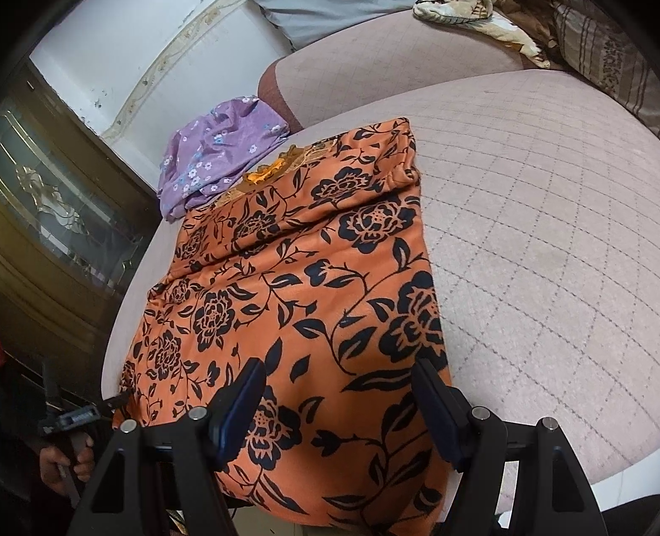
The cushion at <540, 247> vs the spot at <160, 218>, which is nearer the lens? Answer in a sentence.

The nearer to the camera, of the cushion at <540, 247> and the spot at <160, 218>, is the cushion at <540, 247>.

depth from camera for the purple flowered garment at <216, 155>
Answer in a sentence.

The scene depth at the purple flowered garment at <216, 155> is 0.579 metres.

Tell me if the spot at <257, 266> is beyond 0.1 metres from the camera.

yes

